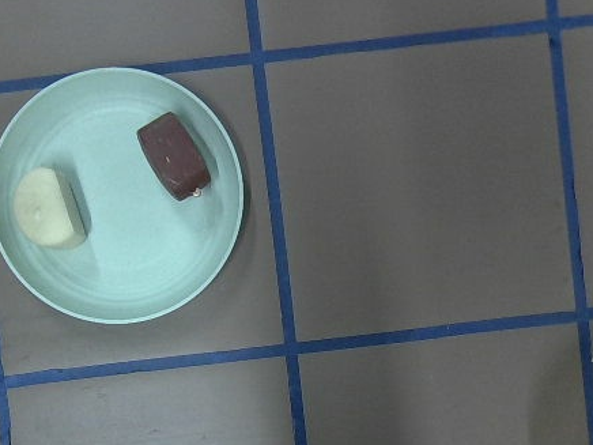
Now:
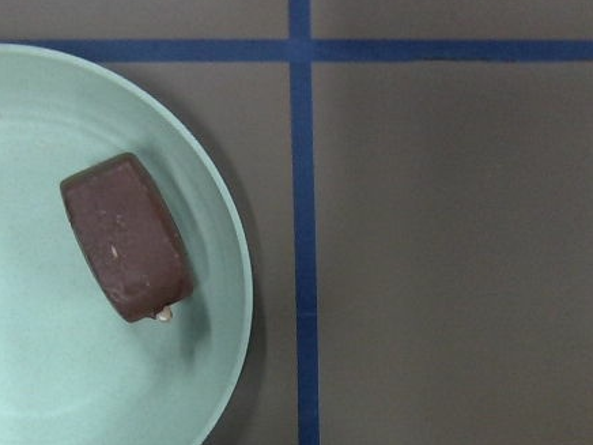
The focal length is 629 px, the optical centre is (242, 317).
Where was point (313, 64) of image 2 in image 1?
[265, 64]
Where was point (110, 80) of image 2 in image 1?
[158, 80]
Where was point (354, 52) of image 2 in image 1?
[286, 54]
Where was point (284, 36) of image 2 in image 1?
[248, 51]
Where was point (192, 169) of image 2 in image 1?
[204, 122]
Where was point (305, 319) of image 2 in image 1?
[275, 202]
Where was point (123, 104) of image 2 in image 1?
[165, 92]
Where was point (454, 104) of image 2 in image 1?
[346, 75]
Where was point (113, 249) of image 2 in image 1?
[167, 158]
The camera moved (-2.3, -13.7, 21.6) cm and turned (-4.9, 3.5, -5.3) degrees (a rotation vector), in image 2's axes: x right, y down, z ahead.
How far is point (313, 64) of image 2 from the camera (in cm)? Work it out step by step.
Match in image 1: (265, 64)
Lens distortion: small
With the camera's turn undone = (265, 64) rotated by (4.9, -3.5, 5.3) degrees = (253, 1)
Shift in y = 1 − 64 = -63 px
Pixels from centre = 1 − 317 = -316 px
Depth = (focal length × move down − pixels from centre × move ahead) / shift = (629 × (-13.7) − (-316) × 21.6) / (-63) = (-8617.3 − (-6825.6)) / (-63) = -1791.7 / (-63) = 28.4 cm
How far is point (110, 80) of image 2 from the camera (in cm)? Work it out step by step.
Match in image 1: (158, 80)
Lens distortion: small
With the camera's turn undone = (158, 80) rotated by (4.9, -3.5, 5.3) degrees = (141, 5)
Shift in y = 5 − 80 = -75 px
Pixels from centre = 5 − 317 = -312 px
Depth = (focal length × move down − pixels from centre × move ahead) / shift = (629 × (-13.7) − (-312) × 21.6) / (-75) = (-8617.3 − (-6739.2)) / (-75) = -1878.1 / (-75) = 25.0 cm
